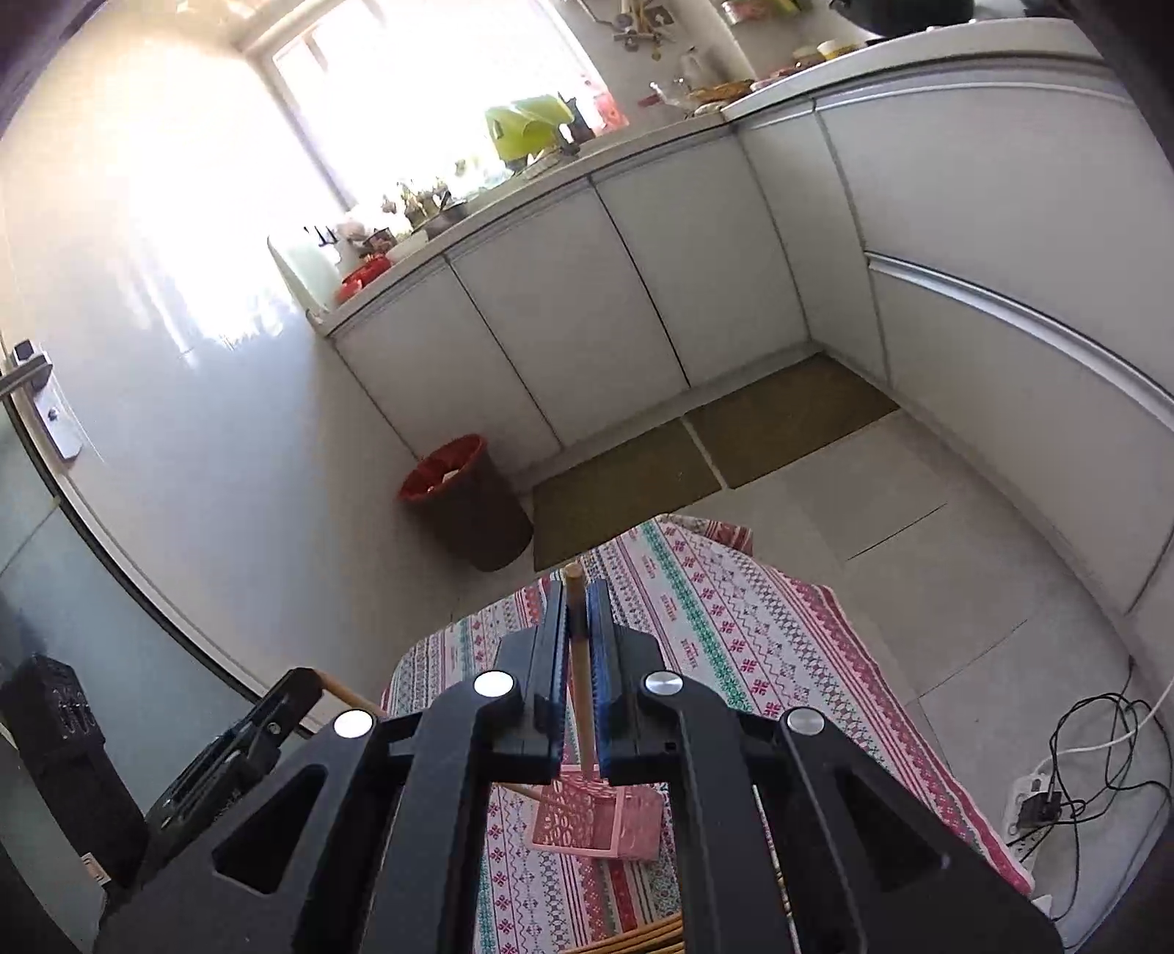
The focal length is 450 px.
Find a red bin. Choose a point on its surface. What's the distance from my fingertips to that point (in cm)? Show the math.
Where the fingertips would meet: pixel (583, 609), depth ≈ 12.9 cm
Red bin: pixel (458, 492), depth ≈ 103.0 cm
Forward = object depth − fingertip depth = 103.0 − 12.9 = 90.1 cm
Right of the fingertips ≈ -28.2 cm
Down from the fingertips ≈ -2.0 cm
Straight-line distance = √(forward² + right² + down²) = √(90.1² + (-28.2)² + (-2.0)²) = 94.4 cm
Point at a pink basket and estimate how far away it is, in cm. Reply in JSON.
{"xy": [585, 816], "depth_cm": 32.8}
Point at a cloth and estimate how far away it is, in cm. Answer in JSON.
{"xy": [772, 641], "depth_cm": 41.0}
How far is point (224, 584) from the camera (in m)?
0.521
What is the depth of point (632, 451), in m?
1.292
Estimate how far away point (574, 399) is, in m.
1.225
